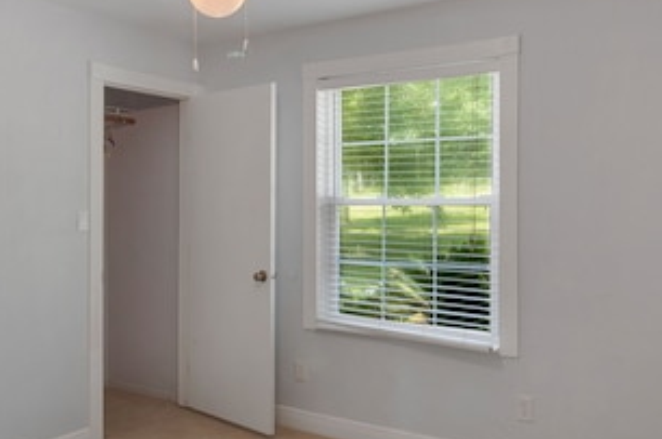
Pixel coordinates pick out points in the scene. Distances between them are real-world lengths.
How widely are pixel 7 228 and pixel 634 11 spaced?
3080 millimetres

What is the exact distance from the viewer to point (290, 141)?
4160 millimetres

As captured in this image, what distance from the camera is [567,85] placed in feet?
11.0

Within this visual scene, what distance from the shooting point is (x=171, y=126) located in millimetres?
4735

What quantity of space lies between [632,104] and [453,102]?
836 millimetres

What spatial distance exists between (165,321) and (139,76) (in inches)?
68.5

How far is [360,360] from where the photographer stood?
3979mm

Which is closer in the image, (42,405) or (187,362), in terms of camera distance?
(42,405)

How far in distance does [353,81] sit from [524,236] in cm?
126

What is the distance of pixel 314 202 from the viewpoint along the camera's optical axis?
13.4ft

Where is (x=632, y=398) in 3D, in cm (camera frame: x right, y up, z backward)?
(131, -78, -325)

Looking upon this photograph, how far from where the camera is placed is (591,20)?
3268mm

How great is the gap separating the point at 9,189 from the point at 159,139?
162cm

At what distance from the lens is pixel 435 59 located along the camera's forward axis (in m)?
3.65

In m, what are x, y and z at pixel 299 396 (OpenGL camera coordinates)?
(-0.20, -1.05, -4.20)

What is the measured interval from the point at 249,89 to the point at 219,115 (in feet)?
0.95

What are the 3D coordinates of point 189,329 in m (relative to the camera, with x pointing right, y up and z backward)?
(-0.92, -0.71, -4.46)

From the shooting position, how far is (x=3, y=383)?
329 centimetres

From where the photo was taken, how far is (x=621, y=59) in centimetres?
322

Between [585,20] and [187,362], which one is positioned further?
[187,362]
